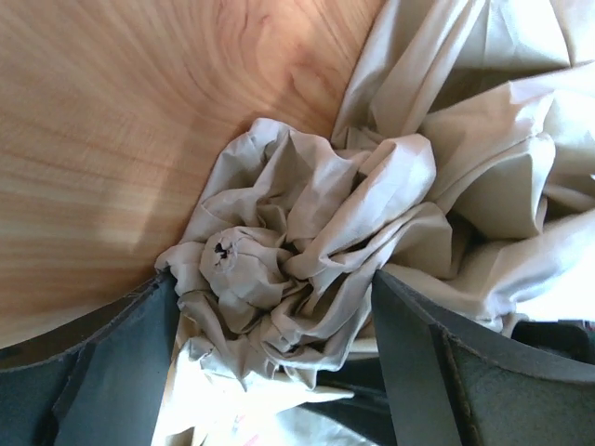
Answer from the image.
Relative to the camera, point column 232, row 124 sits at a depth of 14 cm.
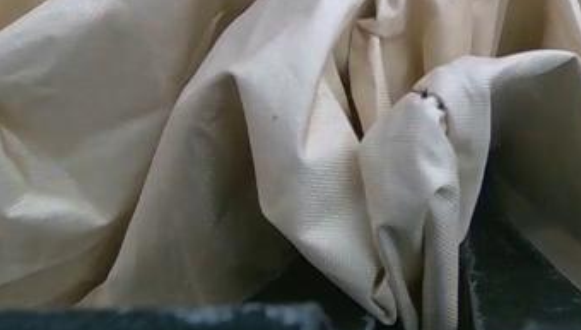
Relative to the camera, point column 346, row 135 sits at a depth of 8 cm.
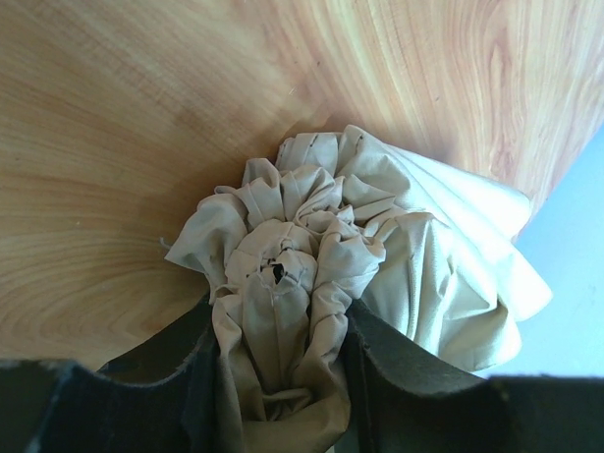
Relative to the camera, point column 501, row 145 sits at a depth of 33 cm.
